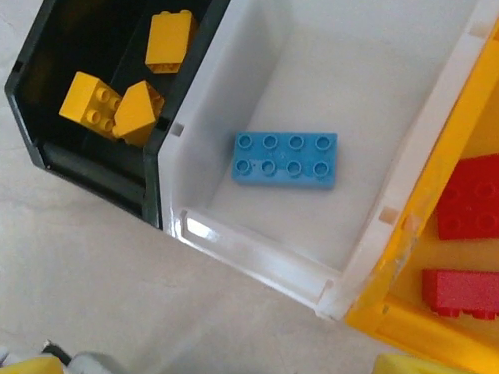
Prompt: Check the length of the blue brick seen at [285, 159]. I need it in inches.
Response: I'd put the blue brick seen at [285, 159] at 2.5 inches.

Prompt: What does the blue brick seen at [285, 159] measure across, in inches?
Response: I'd put it at 1.3 inches.

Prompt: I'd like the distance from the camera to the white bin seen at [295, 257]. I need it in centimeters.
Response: It's 22.1 centimeters away.

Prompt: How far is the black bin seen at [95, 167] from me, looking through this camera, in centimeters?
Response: Its depth is about 26.3 centimeters.

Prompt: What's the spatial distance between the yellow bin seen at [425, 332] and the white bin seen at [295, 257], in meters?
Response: Straight line: 0.074 meters.

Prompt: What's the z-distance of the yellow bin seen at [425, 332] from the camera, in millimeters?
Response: Around 193 millimeters.

